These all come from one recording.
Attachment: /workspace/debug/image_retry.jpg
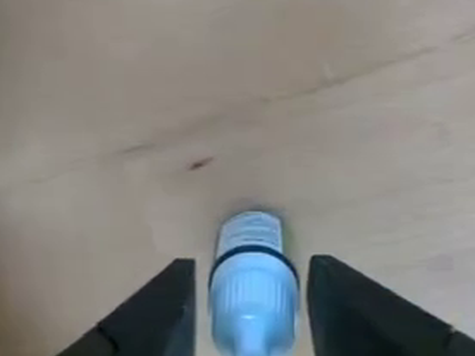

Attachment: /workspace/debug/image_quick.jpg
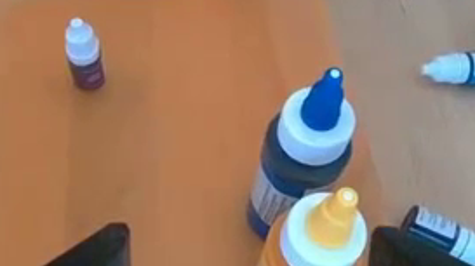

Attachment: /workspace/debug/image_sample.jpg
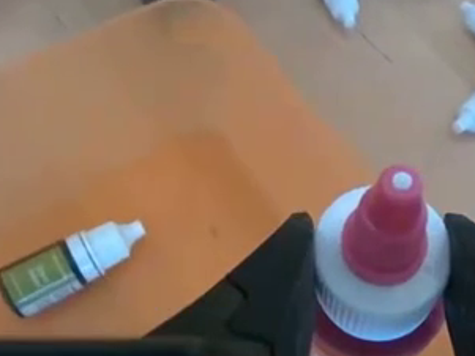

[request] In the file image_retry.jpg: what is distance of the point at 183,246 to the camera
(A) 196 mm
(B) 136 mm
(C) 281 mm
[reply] (B)
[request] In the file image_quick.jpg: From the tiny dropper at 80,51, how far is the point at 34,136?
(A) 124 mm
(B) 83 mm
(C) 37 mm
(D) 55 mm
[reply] (D)
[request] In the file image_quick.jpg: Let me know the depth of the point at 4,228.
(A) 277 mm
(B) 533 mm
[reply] (A)
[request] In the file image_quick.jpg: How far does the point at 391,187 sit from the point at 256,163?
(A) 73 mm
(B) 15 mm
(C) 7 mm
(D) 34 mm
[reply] (A)
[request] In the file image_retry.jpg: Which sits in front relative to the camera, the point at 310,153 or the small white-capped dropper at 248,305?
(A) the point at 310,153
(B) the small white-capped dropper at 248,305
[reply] (B)
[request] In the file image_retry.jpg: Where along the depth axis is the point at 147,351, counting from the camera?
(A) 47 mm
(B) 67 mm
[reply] (B)
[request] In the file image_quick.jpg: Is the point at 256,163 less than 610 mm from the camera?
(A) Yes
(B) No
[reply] (A)
